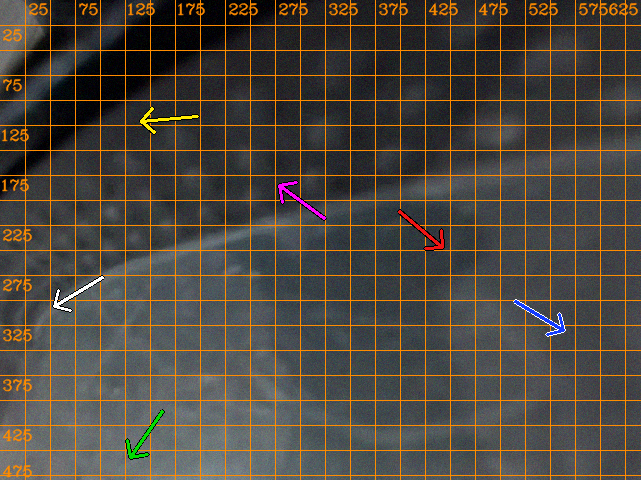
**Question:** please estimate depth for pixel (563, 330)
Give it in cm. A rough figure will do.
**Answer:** 6 centimetres.

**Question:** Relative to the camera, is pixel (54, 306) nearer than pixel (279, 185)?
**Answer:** No.

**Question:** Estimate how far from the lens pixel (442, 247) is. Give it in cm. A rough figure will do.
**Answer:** 6 centimetres.

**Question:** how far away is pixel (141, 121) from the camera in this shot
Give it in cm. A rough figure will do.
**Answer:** 5 centimetres.

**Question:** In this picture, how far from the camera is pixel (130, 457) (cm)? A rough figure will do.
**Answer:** 8 centimetres.

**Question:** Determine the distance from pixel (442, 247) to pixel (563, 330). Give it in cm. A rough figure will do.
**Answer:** 2 centimetres.

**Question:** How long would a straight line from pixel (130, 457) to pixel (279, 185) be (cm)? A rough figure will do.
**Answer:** 6 centimetres.

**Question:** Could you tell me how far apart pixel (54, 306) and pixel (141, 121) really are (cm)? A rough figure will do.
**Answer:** 5 centimetres.

